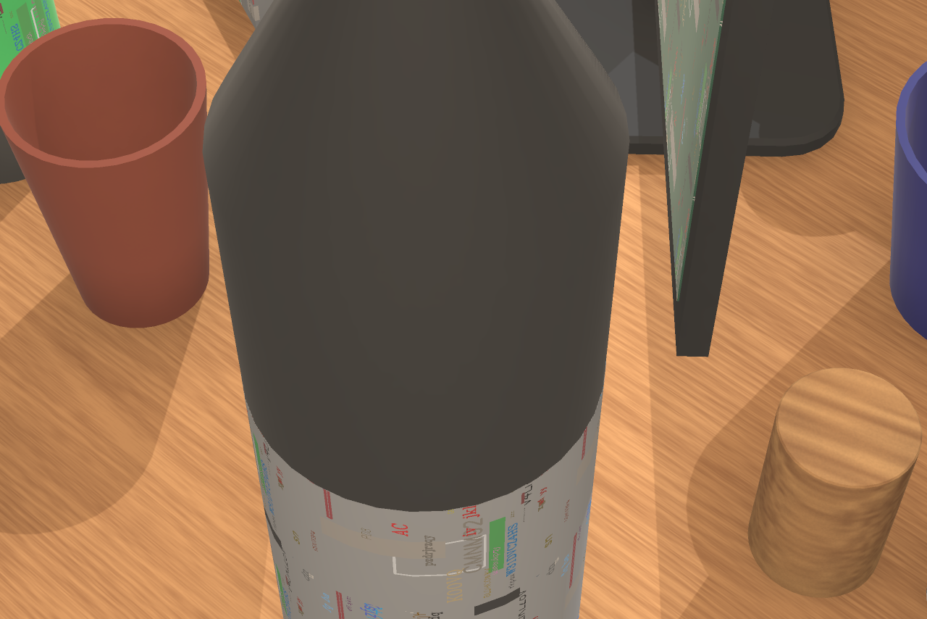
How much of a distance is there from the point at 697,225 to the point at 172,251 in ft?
0.800

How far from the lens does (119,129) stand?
611 mm

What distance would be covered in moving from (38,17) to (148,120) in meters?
0.058

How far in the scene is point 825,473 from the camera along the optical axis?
1.655 ft

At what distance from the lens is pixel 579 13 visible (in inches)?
27.79

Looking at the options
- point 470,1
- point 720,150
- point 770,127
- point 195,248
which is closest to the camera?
point 470,1

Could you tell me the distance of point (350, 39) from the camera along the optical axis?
31.5cm

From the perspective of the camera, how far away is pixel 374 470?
0.382m

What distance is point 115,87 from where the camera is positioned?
1.960 feet

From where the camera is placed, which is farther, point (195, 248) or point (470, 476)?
point (195, 248)

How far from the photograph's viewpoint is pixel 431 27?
1.022ft

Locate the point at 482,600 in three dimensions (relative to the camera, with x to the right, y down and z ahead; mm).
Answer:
(5, 72, 432)

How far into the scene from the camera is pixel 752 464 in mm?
585

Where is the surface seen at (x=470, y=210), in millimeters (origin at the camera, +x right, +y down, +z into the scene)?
(1, -19, 327)

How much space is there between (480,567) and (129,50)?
0.829 ft

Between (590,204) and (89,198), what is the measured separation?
0.256m

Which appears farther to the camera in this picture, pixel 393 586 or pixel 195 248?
pixel 195 248
